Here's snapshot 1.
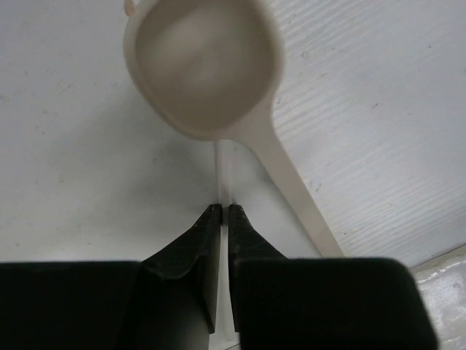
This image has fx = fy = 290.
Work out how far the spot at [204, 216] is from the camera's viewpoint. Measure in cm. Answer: 12.2 centimeters
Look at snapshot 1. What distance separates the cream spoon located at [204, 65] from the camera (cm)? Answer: 11.4 centimeters
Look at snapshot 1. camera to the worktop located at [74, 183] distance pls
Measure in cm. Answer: 13.6 centimeters
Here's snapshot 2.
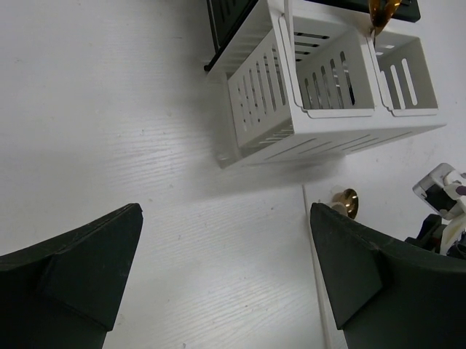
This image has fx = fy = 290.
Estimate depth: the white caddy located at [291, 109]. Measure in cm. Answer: 19.5 centimeters
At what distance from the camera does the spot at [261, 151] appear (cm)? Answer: 24.5 centimeters
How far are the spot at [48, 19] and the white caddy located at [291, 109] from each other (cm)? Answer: 23.8 centimeters
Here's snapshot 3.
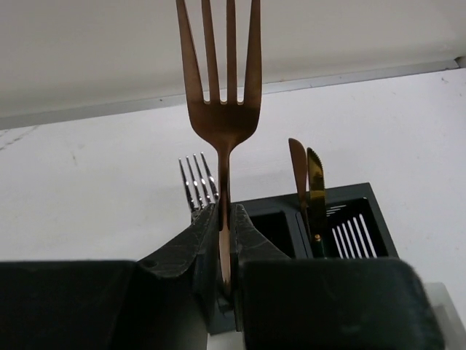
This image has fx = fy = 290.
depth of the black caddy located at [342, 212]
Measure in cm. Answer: 31.2 centimeters
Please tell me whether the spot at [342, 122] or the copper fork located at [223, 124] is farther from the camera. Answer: the spot at [342, 122]
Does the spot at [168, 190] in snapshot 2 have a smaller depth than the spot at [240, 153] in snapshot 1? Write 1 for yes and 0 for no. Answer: 0
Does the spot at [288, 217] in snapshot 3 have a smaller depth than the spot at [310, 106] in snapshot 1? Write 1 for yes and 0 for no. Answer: 0
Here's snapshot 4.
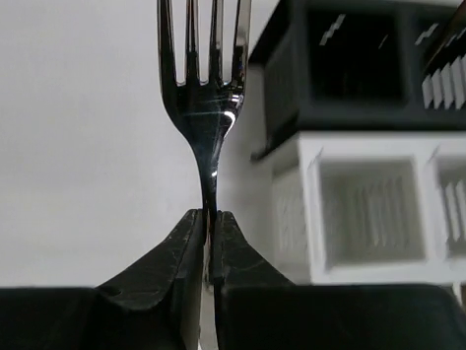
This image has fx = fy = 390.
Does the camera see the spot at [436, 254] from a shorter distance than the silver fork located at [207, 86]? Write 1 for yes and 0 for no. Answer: 0
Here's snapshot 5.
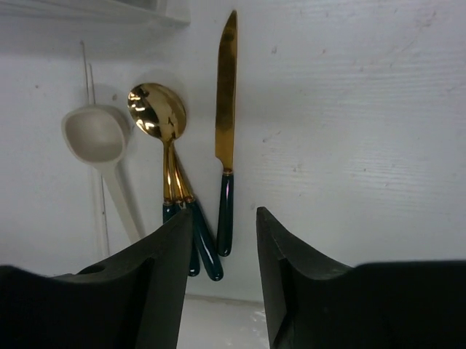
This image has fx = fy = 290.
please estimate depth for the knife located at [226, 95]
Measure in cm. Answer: 21.1 centimeters
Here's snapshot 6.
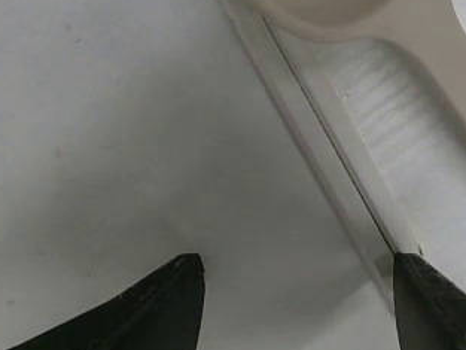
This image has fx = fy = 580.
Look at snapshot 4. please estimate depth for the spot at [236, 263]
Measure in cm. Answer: 9.2 centimeters
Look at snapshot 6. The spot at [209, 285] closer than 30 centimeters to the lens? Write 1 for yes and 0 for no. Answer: 1
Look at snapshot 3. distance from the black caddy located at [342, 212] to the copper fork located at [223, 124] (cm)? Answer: 23.1 centimeters
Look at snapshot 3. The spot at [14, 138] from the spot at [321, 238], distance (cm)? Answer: 42.7 centimeters
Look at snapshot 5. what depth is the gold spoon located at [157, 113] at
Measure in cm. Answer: 20.9 centimeters
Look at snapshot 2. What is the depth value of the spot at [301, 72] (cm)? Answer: 30.1 centimeters
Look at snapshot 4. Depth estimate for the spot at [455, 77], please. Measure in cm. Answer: 35.2 centimeters
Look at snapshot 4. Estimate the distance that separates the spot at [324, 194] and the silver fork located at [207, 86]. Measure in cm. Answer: 27.1 centimeters
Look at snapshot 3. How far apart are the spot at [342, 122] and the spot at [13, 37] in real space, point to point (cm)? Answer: 47.1 centimeters
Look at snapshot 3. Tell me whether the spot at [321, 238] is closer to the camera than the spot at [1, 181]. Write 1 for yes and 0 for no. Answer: 1
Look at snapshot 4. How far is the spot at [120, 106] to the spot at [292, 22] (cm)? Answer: 18.1 centimeters
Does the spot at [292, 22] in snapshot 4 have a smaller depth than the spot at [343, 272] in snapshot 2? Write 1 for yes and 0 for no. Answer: 0
